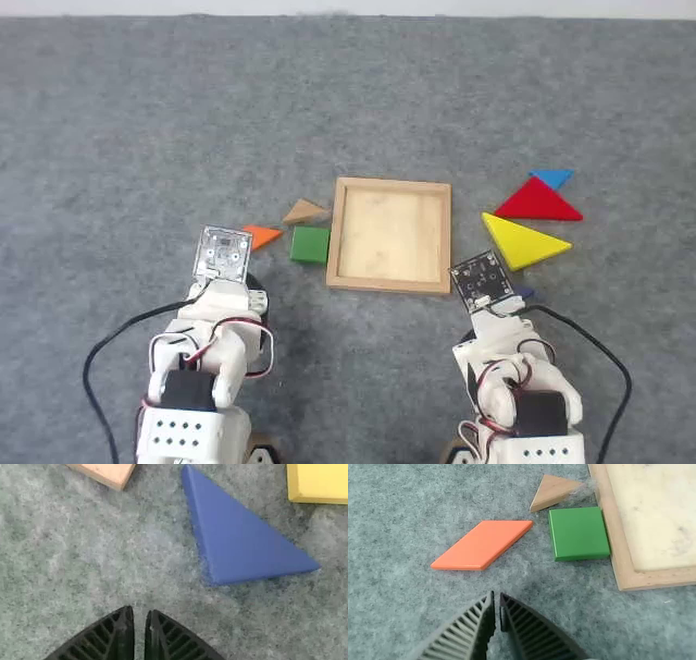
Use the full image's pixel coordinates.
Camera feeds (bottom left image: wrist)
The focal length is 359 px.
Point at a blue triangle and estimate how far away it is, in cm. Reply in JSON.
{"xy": [237, 535], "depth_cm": 14.1}
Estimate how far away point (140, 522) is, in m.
0.144
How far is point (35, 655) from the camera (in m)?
0.134
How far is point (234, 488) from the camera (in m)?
0.153
